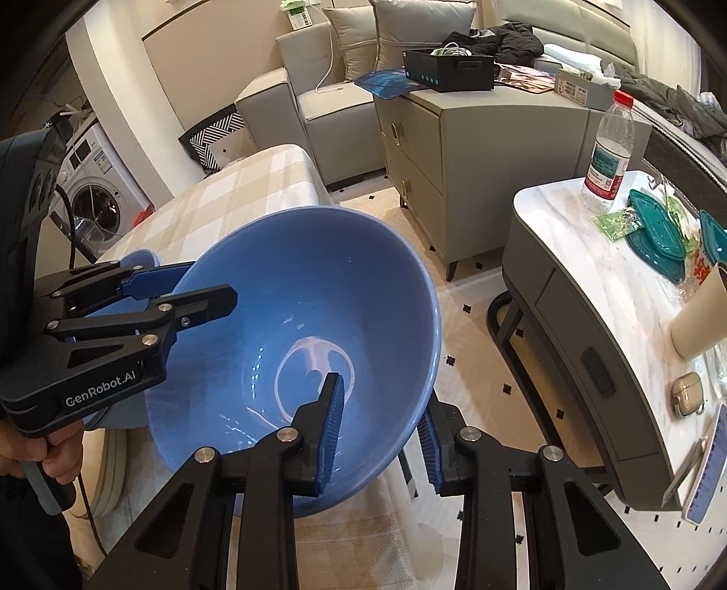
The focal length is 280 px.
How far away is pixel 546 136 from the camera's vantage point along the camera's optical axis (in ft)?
1.247

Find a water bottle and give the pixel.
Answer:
(609,154)

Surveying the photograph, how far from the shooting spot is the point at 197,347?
156mm

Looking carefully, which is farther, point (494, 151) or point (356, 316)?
point (494, 151)

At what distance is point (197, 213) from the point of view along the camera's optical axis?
1.221 feet

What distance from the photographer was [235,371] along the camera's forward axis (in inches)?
6.72

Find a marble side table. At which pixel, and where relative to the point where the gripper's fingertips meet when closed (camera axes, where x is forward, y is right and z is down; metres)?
(605,291), offset (0.148, 0.302, -0.067)

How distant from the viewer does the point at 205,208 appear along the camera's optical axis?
375 millimetres

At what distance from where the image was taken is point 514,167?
1.421 feet

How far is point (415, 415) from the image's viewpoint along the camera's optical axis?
0.091 meters

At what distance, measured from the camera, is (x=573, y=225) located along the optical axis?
34.0 cm

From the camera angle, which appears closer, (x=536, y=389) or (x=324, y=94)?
(x=536, y=389)

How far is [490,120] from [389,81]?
270 millimetres

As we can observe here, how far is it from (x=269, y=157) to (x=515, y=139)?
444 millimetres

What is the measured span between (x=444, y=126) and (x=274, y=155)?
297mm

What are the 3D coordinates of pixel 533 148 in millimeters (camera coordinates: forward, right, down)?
(401, 301, -318)

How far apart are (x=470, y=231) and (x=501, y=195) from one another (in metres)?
0.111

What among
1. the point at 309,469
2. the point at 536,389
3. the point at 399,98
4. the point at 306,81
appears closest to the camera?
the point at 309,469

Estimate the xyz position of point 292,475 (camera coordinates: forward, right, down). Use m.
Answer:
(0.063, -0.023, 0.043)
